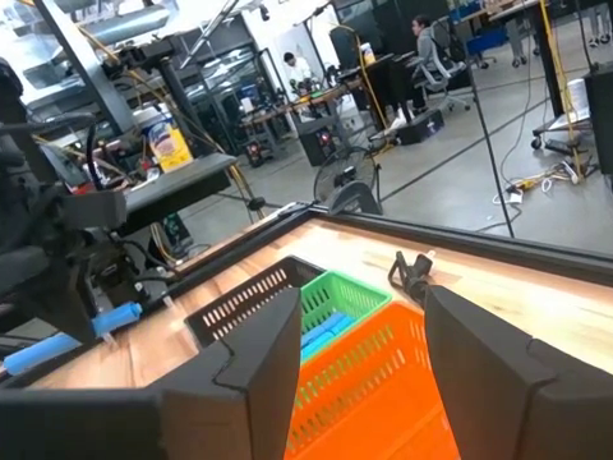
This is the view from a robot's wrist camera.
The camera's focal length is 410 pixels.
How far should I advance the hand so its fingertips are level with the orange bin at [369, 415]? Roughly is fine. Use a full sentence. The remaining forward travel before the fingers are even with the orange bin at [369, 415] is 150mm.
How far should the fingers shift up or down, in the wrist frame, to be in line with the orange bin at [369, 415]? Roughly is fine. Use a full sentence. Aligning the fingers with the orange bin at [369, 415], as seen in the wrist camera, takes a vertical move of 186mm down.
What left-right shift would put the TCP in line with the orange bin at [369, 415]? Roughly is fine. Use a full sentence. The lateral offset of the orange bin at [369, 415] from the gripper fingertips is 22mm to the right.
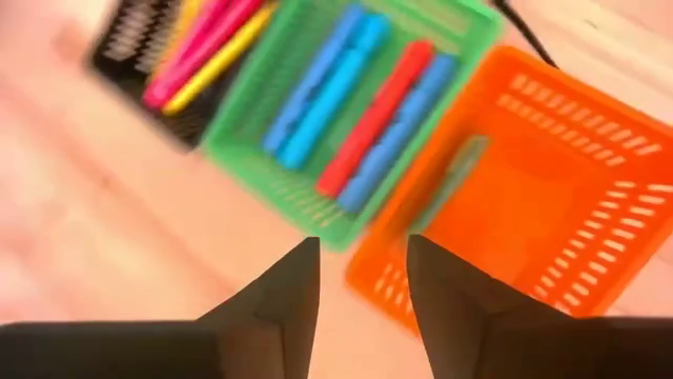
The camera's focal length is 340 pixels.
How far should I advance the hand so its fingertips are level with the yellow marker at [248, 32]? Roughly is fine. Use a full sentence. The remaining forward travel before the fingers are even with the yellow marker at [248, 32] is 176mm.
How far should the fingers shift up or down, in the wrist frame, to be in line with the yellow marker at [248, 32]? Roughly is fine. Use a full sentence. Aligning the fingers with the yellow marker at [248, 32], as seen in the wrist camera, takes a vertical move of 78mm up.
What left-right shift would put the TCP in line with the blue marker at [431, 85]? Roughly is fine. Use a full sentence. The lateral offset of the blue marker at [431, 85] from the gripper fingertips is 52mm to the right.
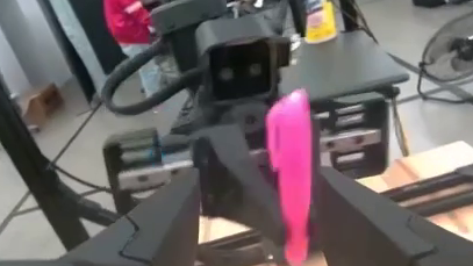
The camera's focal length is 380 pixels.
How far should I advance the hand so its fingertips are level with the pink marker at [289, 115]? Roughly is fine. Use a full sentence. The remaining forward travel before the fingers are even with the pink marker at [289, 115] is 39mm.
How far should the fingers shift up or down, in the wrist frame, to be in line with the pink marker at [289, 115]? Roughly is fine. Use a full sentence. Aligning the fingers with the pink marker at [289, 115], as seen in the wrist camera, takes a vertical move of 6mm up.
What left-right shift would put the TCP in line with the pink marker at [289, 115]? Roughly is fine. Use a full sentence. The lateral offset of the pink marker at [289, 115] from the gripper fingertips is 15mm to the right.
